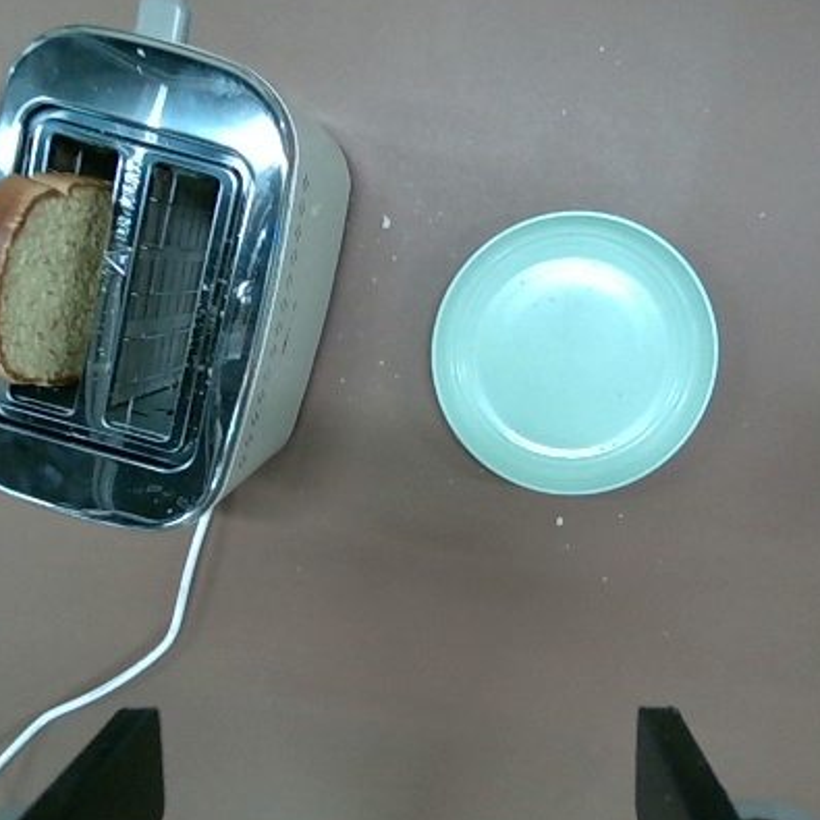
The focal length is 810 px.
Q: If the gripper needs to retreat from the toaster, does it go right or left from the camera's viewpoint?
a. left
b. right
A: b.
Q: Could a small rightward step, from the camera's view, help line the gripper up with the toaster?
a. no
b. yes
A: a.
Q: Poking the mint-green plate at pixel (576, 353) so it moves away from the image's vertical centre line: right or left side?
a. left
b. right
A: a.
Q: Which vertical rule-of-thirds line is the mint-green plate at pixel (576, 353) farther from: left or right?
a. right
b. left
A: b.
